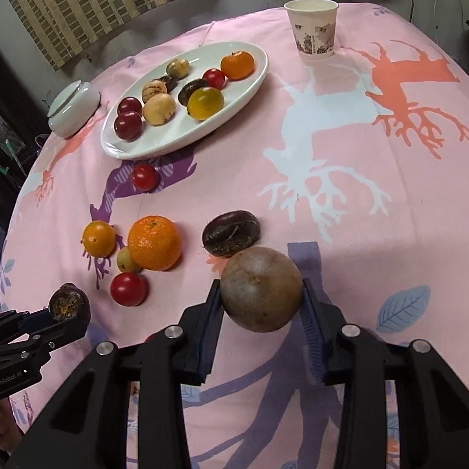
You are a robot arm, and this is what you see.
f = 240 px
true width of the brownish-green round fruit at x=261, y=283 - 3.8 cm
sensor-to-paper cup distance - 21.9 cm
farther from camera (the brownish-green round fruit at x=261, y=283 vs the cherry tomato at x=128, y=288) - the cherry tomato
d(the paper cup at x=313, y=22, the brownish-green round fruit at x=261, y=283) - 31.0 cm
